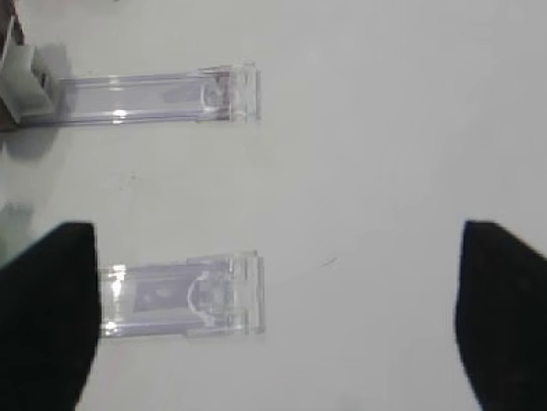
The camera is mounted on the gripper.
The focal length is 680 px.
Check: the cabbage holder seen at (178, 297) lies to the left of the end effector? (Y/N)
Y
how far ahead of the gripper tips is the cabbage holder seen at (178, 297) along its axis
Approximately 17.3 centimeters
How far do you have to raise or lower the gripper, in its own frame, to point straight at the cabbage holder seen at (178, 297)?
Down: 13.2 centimeters
